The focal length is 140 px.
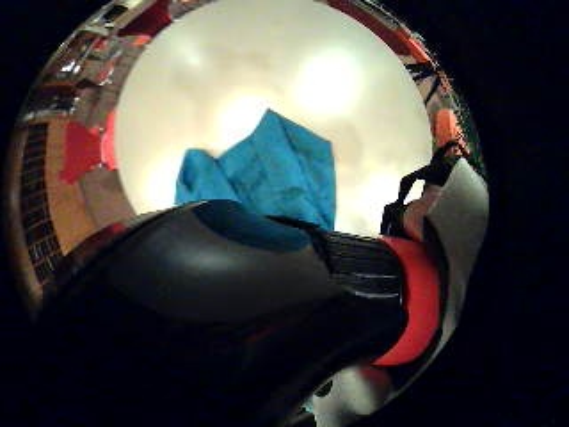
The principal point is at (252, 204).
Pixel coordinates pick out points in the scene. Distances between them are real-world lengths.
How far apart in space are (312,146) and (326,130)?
0.046 meters

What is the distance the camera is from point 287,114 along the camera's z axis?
0.214 metres

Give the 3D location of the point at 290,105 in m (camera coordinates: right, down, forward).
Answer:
(0.069, -0.178, 0.210)

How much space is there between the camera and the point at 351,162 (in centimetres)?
20.9

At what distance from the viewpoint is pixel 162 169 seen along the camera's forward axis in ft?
0.928

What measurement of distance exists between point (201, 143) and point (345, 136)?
274 millimetres

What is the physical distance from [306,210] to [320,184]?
0.052 m

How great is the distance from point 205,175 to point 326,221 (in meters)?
0.237

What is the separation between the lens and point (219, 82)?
21.8 centimetres

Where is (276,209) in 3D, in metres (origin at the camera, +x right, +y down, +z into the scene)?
(0.043, 0.009, 0.242)

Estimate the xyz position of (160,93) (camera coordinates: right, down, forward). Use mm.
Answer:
(-232, -283, 243)

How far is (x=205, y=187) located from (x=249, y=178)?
0.084 meters

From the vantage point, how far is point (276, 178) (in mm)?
231

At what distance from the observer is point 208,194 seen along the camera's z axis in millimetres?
247

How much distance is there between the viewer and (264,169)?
232 millimetres

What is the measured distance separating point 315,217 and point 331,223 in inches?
1.33

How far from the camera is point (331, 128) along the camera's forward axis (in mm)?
203

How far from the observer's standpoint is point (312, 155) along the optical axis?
0.697ft
